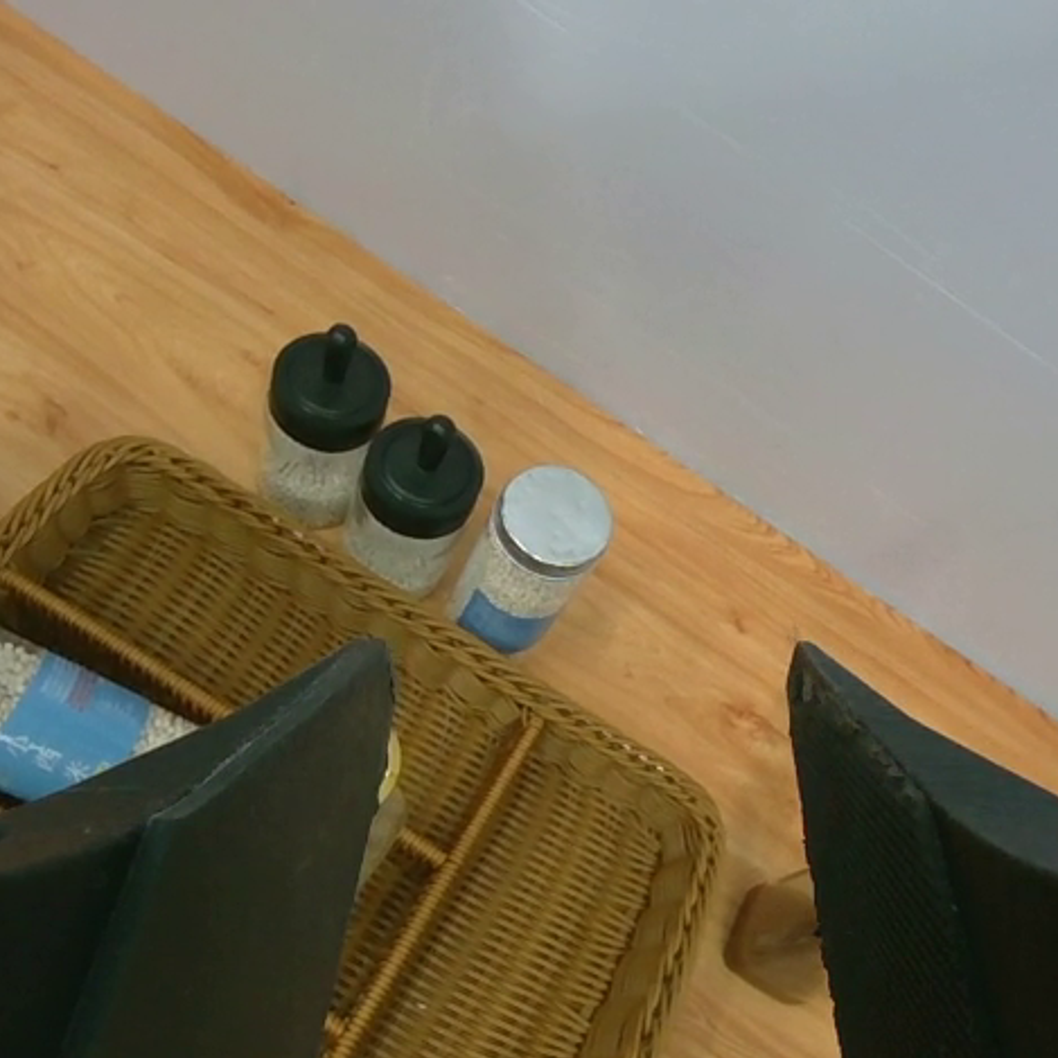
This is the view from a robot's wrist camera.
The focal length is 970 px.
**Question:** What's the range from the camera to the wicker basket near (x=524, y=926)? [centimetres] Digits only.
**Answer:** 51.2

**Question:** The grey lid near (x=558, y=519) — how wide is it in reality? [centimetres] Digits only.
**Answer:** 5.5

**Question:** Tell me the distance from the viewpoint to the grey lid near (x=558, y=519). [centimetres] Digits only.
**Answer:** 46.9

